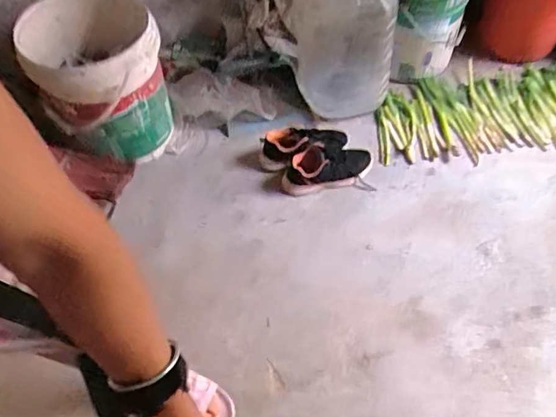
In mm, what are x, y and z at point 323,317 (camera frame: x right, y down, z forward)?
(104, 250, 1095)

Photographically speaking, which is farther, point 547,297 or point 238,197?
point 238,197

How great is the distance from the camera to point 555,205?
1.189 m

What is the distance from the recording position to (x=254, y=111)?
140.3 centimetres

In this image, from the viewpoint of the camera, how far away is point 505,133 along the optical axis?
1347 millimetres

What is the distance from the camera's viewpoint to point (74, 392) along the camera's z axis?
1020 mm

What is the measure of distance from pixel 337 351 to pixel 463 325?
0.287 meters

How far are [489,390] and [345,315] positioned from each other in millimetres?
338

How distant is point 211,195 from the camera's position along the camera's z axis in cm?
130.9

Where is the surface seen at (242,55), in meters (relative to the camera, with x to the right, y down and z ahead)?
(-0.107, -0.466, 1.500)

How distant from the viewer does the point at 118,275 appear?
13.02 inches

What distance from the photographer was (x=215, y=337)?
3.538 ft

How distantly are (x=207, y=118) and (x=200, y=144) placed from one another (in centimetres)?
10.8

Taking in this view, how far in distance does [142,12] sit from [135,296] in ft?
3.302

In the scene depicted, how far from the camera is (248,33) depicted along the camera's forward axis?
1435 millimetres

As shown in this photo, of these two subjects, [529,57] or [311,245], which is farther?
[529,57]

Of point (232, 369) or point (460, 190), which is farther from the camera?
point (460, 190)

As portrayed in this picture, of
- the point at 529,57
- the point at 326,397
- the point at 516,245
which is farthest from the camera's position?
the point at 529,57

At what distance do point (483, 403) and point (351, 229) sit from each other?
1.598 ft

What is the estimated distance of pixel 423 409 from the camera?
3.161ft

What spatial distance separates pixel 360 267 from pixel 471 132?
546mm

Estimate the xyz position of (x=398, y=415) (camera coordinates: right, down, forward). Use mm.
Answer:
(248, 424, 964)

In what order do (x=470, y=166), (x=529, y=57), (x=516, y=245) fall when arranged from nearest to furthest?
(x=516, y=245) → (x=470, y=166) → (x=529, y=57)
